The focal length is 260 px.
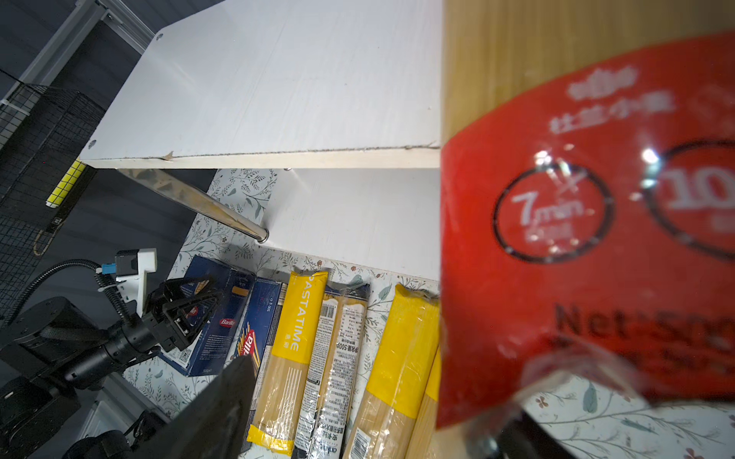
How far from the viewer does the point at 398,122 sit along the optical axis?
0.408 feet

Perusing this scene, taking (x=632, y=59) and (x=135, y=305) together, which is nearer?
(x=632, y=59)

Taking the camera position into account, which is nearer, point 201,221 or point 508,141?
point 508,141

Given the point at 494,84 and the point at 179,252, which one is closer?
the point at 494,84

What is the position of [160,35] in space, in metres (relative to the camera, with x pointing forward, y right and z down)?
(0.345, -0.260, -0.237)

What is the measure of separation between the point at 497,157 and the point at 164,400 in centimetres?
76.7

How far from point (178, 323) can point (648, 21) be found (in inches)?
18.94

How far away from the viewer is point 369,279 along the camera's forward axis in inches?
18.60

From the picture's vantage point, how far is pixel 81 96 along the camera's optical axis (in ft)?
1.475

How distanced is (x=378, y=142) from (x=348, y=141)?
0.69 inches

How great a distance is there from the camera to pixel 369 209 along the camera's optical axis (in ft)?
1.474

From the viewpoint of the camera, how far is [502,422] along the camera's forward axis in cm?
6.3

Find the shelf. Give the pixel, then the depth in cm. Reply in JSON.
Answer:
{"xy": [278, 79], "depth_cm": 18.3}

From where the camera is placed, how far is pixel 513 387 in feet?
0.182

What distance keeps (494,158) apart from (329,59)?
0.141m

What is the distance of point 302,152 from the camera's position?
0.477ft

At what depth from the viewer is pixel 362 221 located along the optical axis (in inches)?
17.57

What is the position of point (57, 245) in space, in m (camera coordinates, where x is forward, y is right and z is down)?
(0.559, -0.647, 0.045)
